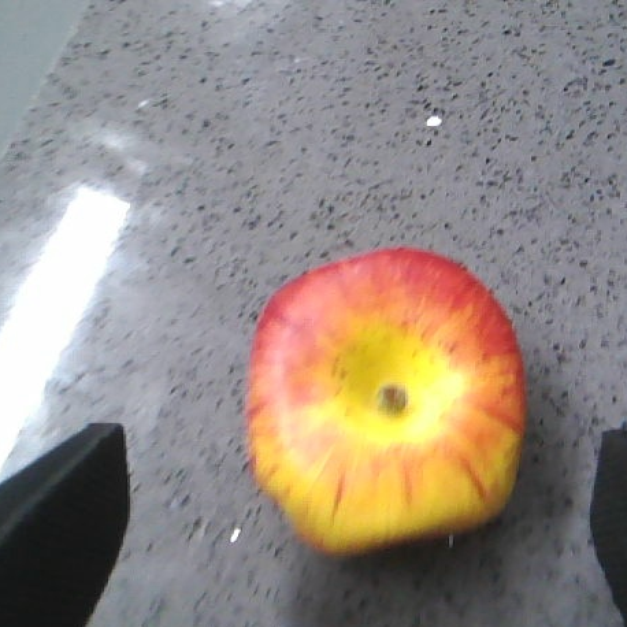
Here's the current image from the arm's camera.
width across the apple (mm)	62
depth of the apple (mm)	146
